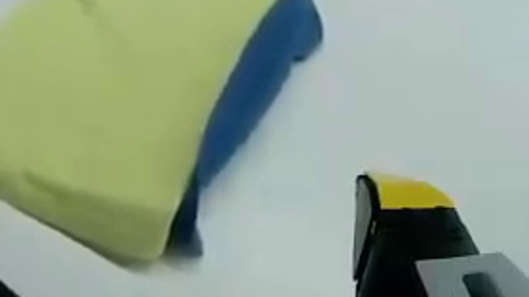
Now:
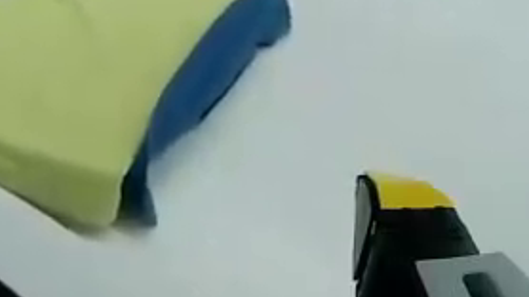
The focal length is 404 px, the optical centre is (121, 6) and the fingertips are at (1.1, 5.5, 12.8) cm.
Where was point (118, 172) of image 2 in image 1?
[169, 205]
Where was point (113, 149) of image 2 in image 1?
[157, 178]
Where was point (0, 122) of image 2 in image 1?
[34, 151]
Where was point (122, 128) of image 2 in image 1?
[165, 155]
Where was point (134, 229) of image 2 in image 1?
[180, 260]
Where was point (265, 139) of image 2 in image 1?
[306, 159]
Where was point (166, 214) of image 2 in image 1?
[213, 243]
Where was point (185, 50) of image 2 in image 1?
[222, 67]
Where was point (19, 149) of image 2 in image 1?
[57, 180]
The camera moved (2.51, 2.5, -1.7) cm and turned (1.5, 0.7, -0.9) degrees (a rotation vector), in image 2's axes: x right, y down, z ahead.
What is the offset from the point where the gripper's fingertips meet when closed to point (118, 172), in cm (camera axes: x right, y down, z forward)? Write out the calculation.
In image 1: (169, 205)
Lens distortion: too large to triangulate
Depth ≈ 23.2 cm
Right of the camera ≈ -0.2 cm
Down from the camera ≈ 10.1 cm
Offset = (right, down, depth) - fingertips = (-0.2, 10.1, 23.2) - (1.1, 5.5, 12.8) = (-1.3, 4.6, 10.4) cm
Would the fingertips close on that exact spot? no
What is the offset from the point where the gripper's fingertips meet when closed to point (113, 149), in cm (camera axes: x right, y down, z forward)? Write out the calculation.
In image 1: (157, 178)
Lens distortion: too large to triangulate
Depth ≈ 25.7 cm
Right of the camera ≈ -0.5 cm
Down from the camera ≈ 9.5 cm
Offset = (right, down, depth) - fingertips = (-0.5, 9.5, 25.7) - (1.1, 5.5, 12.8) = (-1.6, 4.0, 12.9) cm
Would the fingertips close on that exact spot? no
